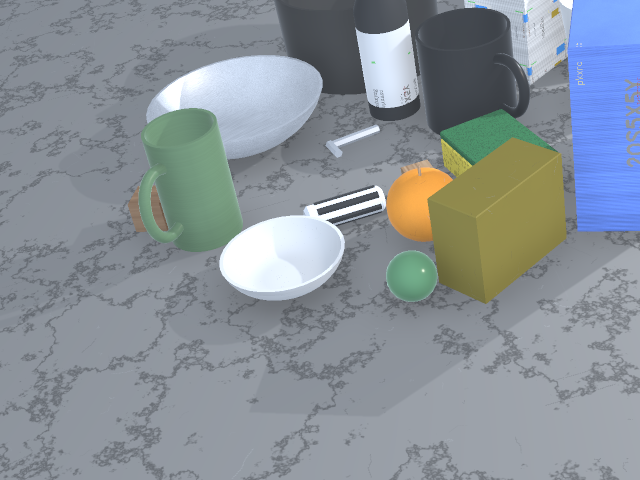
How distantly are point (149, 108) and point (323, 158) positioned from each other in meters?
0.187

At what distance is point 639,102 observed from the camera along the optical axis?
0.860 meters

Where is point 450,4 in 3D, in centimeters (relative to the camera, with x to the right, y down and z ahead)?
(14.9, -27.0, 133.3)

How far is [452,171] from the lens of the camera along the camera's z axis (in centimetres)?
103.8

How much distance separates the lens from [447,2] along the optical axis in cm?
133.8

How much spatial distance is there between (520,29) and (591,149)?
26.3 centimetres

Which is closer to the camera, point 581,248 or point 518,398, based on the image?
point 518,398

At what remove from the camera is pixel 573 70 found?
857mm

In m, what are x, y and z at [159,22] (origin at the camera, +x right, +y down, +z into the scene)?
(-0.198, -0.268, 1.435)

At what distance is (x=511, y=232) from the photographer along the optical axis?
87.8cm

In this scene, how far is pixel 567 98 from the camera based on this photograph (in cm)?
111.6

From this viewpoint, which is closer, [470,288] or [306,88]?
[470,288]

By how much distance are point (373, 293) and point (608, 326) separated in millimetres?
186

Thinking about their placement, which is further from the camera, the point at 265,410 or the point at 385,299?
the point at 385,299

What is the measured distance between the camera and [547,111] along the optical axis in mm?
1103

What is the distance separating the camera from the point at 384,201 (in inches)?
39.41

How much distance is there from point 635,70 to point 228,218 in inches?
14.29
